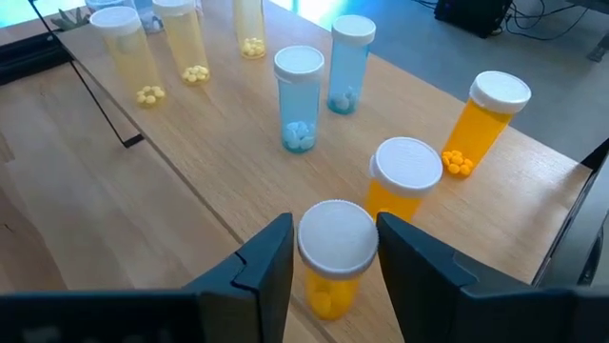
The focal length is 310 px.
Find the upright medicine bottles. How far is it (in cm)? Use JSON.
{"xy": [303, 95], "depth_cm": 16.6}
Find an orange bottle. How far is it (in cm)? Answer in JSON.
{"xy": [333, 257], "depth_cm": 9.3}
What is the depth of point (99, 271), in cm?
29.4
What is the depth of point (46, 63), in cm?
48.3
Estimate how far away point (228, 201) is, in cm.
17.8
